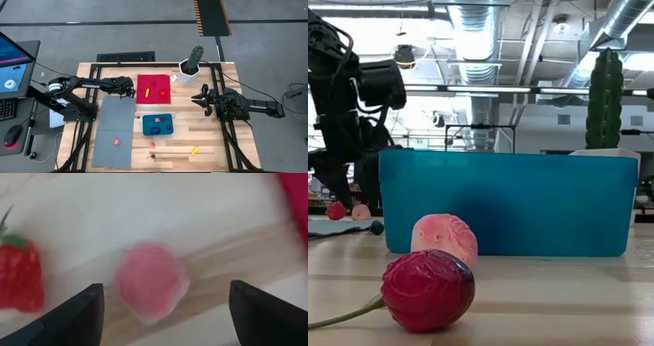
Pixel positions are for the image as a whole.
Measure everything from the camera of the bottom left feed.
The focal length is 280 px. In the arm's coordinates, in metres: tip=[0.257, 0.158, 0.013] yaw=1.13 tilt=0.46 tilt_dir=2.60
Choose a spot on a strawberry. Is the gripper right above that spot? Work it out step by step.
Strawberry: at (10, 274)
Spot straight below the gripper: (160, 291)
Error right in the image ≈ -0.061 m
Error up in the image ≈ 0.008 m
Image right, in the arm's axes = (cos(yaw), sin(yaw)) = (cos(1.13), sin(1.13)) = (0.427, 0.904)
Image up, in the arm's axes = (-sin(yaw), cos(yaw)) = (-0.904, 0.427)
Move = error right · image right + error up · image up = -0.061 · (0.427, 0.904) + 0.008 · (-0.904, 0.427) = (-0.033, -0.052) m
New position = tip + move = (0.257, 0.158) + (-0.033, -0.052) = (0.224, 0.106) m
Distance to move = √((-0.033)² + (-0.052)²) = 0.062 m
Lined up (within 0.02 m)? 0.062 ≥ 0.02, so no
